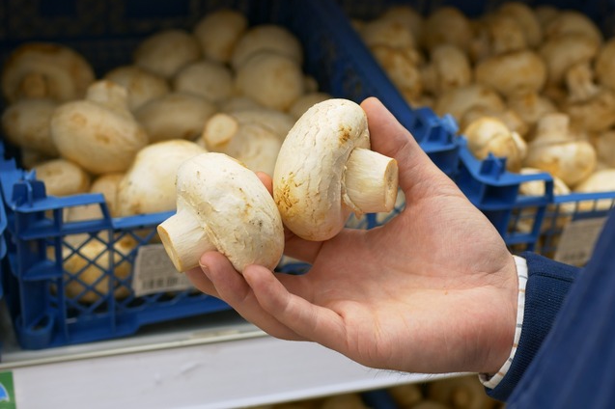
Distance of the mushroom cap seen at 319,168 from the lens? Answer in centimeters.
68.3 cm

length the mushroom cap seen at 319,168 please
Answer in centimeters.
7.7 cm

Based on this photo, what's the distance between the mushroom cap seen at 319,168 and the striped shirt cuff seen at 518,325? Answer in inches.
5.4 in

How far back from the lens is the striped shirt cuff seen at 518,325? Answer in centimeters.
68.9 cm

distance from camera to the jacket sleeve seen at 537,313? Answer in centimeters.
69.1 cm

